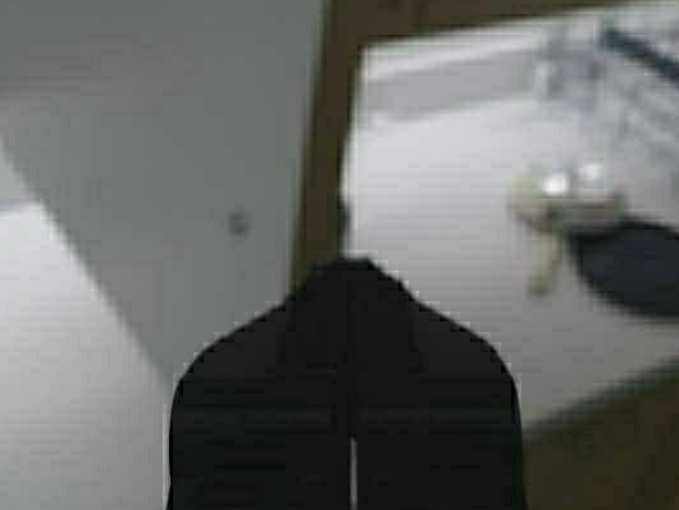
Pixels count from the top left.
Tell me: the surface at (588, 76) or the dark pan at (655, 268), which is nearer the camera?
The dark pan at (655, 268).
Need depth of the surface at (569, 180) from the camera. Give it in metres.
1.061 metres.
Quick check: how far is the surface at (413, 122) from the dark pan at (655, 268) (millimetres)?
463 millimetres.
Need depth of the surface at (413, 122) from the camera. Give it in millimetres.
1287 millimetres.
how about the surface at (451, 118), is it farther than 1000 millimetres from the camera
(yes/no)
Yes.
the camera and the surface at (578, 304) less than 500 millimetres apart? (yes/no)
No.
